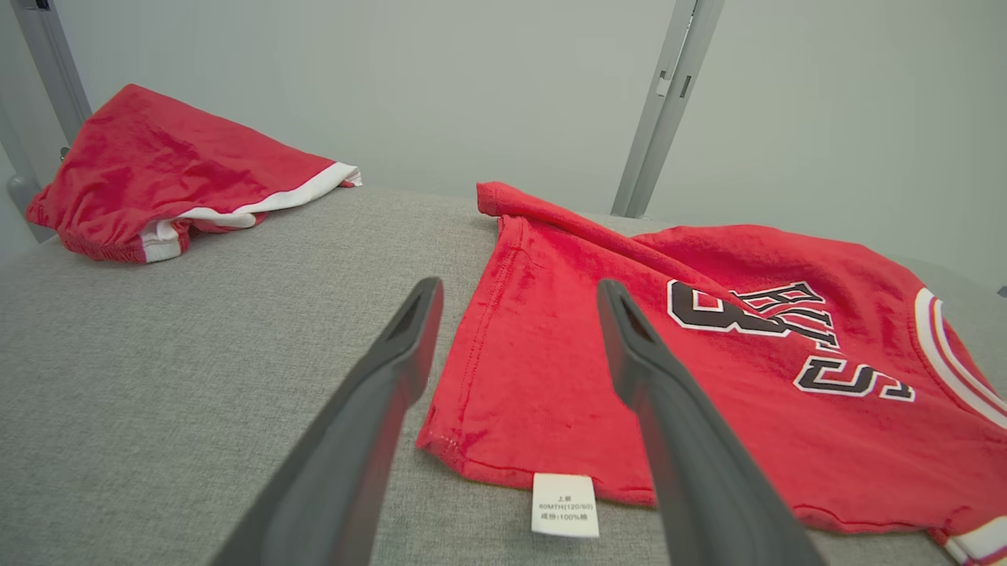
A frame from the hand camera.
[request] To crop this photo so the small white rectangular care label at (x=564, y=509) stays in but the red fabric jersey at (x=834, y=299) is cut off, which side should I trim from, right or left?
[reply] Right
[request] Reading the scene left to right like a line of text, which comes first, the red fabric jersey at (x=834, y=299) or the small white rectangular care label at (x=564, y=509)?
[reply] The small white rectangular care label
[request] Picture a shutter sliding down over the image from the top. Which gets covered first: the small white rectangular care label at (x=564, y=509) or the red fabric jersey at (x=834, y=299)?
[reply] The red fabric jersey
